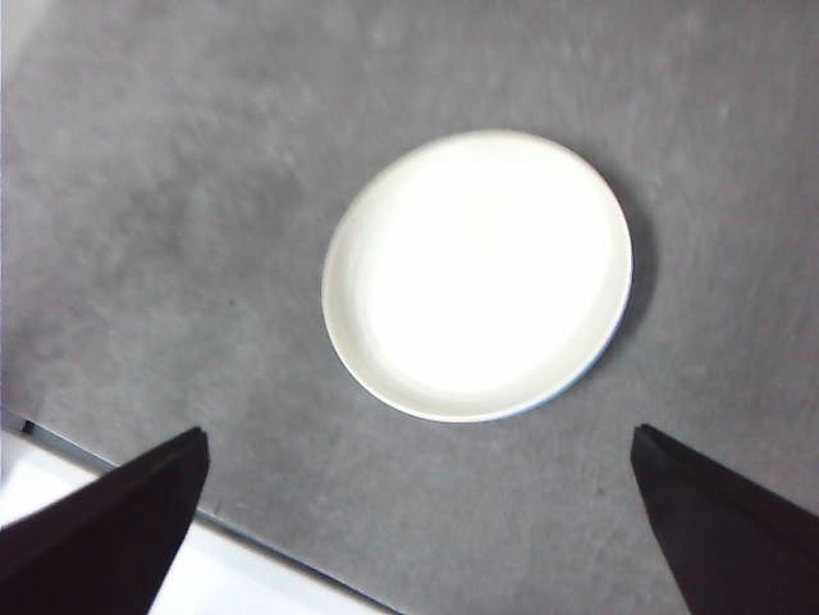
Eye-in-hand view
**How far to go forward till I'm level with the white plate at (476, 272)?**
28 cm

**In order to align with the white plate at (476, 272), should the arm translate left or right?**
right

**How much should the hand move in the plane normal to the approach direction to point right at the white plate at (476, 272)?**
right by 4 cm and down by 5 cm

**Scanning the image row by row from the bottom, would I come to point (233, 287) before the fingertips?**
no

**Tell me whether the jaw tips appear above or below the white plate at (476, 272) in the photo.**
below

